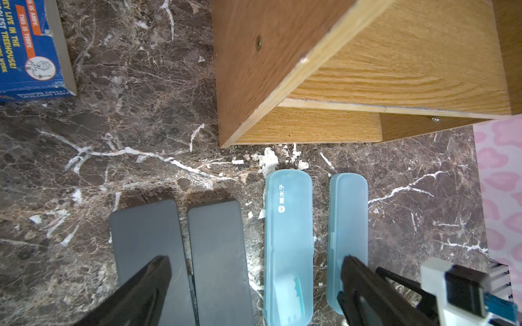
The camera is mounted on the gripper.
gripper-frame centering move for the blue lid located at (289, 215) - Right 0.051 m, down 0.102 m.
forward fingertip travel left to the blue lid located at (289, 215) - 0.148 m.
